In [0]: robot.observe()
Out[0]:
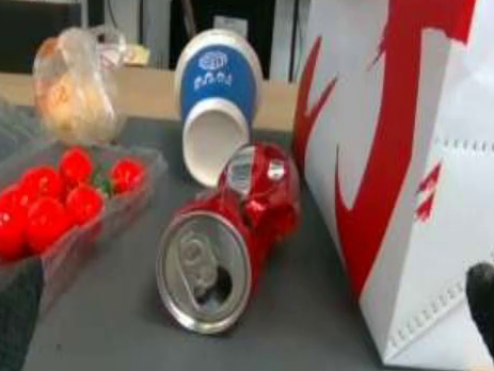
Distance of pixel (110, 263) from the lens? From the lens, pixel (110, 263) is about 33.8 cm away.
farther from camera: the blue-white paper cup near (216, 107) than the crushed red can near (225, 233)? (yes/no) yes
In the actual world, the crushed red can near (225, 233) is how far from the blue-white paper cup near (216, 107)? From the crushed red can near (225, 233) to the blue-white paper cup near (216, 107) it is 18.2 cm.
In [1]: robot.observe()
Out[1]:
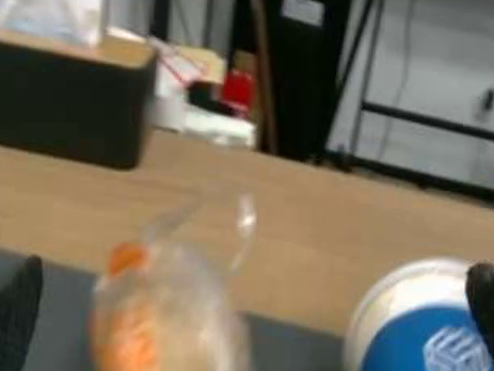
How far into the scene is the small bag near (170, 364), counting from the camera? The image puts the small bag near (170, 364) at a depth of 24.5 cm.
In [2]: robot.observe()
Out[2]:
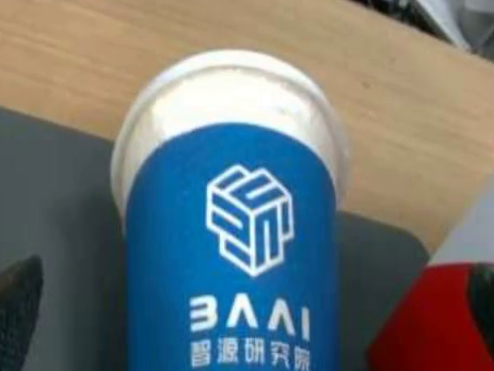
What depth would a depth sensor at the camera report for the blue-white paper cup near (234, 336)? The estimated depth of the blue-white paper cup near (234, 336) from the camera is 13.6 cm.
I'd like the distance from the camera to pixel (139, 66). From where the picture was taken, pixel (139, 66) is about 30.9 cm away.
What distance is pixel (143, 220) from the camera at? The camera sees pixel (143, 220) at a depth of 16.0 cm.
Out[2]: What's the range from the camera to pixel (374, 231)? Pixel (374, 231) appears at a camera distance of 29.6 cm.
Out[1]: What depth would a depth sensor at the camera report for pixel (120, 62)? Pixel (120, 62) is at a depth of 46.7 cm.
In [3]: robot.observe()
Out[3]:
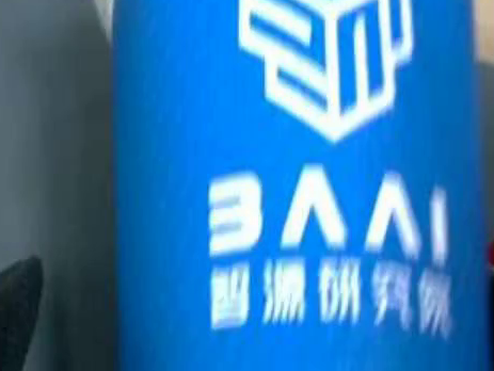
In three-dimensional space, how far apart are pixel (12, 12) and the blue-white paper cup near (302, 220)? The distance of pixel (12, 12) from the blue-white paper cup near (302, 220) is about 11.9 cm.
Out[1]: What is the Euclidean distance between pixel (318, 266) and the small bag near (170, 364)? The distance from pixel (318, 266) to the small bag near (170, 364) is 20.9 cm.
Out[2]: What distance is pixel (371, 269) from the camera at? In camera coordinates, pixel (371, 269) has a depth of 27.6 cm.
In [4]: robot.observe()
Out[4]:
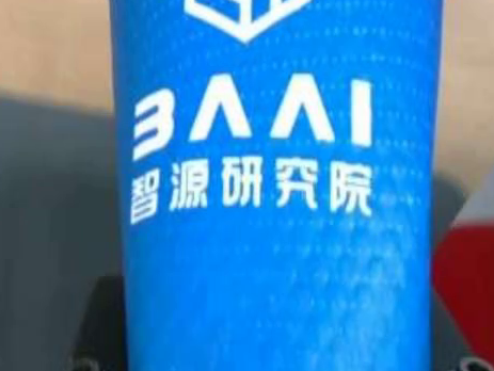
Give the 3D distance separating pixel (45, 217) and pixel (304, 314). A string stretched from pixel (45, 217) to pixel (304, 314) would measure 17.3 cm.
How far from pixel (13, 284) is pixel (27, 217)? Measured point to point, pixel (27, 217) and pixel (13, 284) are 2.8 cm apart.
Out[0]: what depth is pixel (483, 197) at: The camera is separated from pixel (483, 197) by 25.7 cm.
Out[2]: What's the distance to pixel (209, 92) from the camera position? The image puts pixel (209, 92) at a depth of 16.5 cm.
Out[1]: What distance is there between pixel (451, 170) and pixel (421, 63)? Pixel (451, 170) and pixel (421, 63) sit about 44.6 cm from each other.
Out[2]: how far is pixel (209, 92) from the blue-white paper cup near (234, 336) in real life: As the crow flies, the blue-white paper cup near (234, 336) to pixel (209, 92) is 6.0 cm.
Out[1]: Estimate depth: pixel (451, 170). Pixel (451, 170) lies at roughly 265.9 cm from the camera.
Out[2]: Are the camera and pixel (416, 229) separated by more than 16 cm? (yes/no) yes
